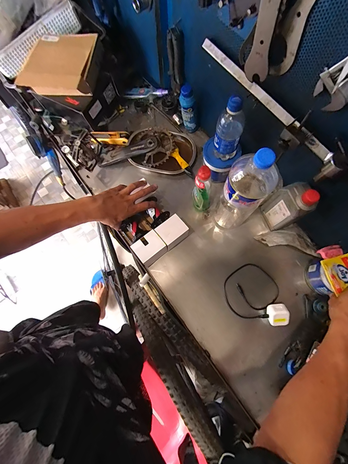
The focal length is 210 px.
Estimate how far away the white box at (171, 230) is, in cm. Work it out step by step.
Edges: (161, 239), (184, 222)
Actual span ~ 7.8 cm
Apparent span = sqrt((184 - 161)**2 + (239 - 222)**2) = 29 px
Depth = focal length * actual span / apparent span = 210 * 7.8 / 29 = 56.5 cm
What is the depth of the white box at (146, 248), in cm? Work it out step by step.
Edges: (138, 258), (161, 239)
Actual span ~ 8.2 cm
Apparent span = sqrt((161 - 138)**2 + (258 - 239)**2) = 30 px
Depth = focal length * actual span / apparent span = 210 * 8.2 / 30 = 57.4 cm
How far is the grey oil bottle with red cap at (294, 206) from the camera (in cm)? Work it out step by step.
Edges: (266, 224), (318, 192)
Actual span ~ 15.5 cm
Apparent span = sqrt((318 - 266)**2 + (224 - 192)**2) = 61 px
Depth = focal length * actual span / apparent span = 210 * 15.5 / 61 = 53.4 cm
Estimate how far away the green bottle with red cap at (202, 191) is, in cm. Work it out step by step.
Edges: (203, 164), (200, 211)
Actual span ~ 12.8 cm
Apparent span = sqrt((203 - 200)**2 + (211 - 164)**2) = 47 px
Depth = focal length * actual span / apparent span = 210 * 12.8 / 47 = 57.2 cm
